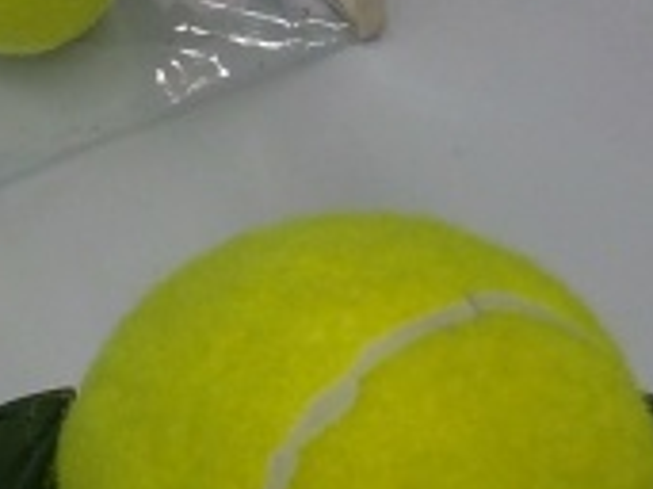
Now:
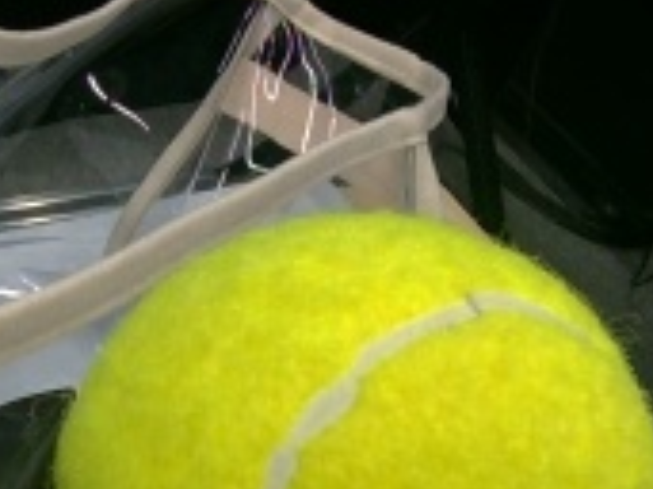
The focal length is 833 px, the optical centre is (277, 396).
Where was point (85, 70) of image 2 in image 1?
out of view
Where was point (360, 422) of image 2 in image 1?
moved
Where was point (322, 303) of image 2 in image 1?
moved
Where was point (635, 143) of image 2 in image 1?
out of view
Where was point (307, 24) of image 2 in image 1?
out of view
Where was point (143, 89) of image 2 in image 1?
out of view
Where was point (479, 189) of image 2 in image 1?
out of view
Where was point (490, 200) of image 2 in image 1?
out of view
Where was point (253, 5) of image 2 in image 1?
out of view
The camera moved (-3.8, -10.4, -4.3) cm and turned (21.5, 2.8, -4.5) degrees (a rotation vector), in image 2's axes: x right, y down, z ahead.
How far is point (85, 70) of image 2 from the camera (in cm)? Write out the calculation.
In image 1: out of view, so can't triangulate
Depth ~ 33.6 cm
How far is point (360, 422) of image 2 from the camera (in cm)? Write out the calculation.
In image 1: it moved, so can't triangulate
Depth ~ 5.5 cm
